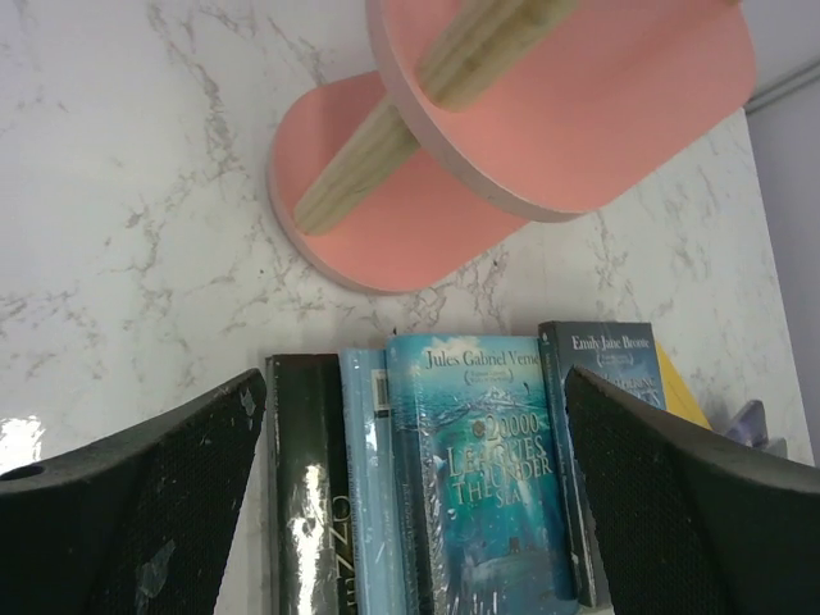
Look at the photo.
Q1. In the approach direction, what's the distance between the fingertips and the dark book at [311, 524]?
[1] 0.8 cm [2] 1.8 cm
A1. 2

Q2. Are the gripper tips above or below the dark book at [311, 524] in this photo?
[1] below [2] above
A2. 2

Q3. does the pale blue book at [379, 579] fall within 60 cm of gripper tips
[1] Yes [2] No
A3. 1

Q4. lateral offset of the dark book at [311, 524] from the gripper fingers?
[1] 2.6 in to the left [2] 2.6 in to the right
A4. 1

